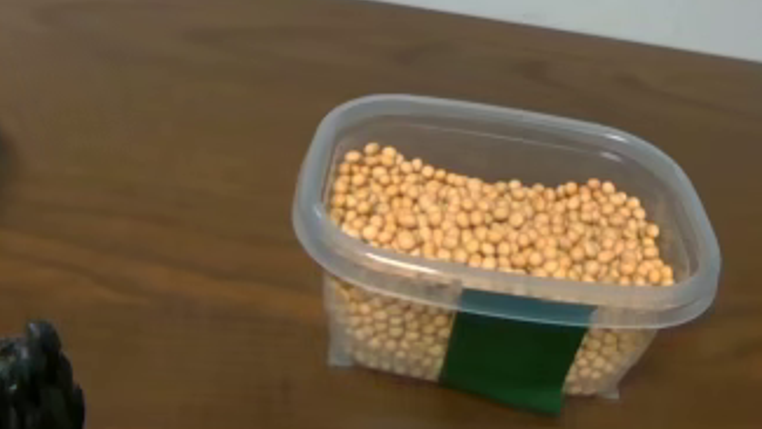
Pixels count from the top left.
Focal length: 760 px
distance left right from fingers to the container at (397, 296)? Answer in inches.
That's 0.6 in to the left.
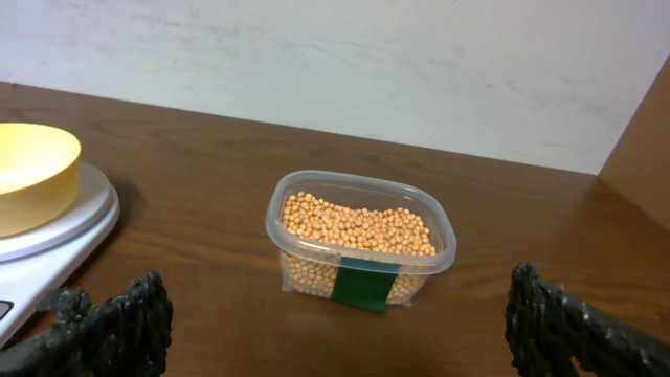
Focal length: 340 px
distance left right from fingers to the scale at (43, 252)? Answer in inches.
That's 9.0 in to the left.
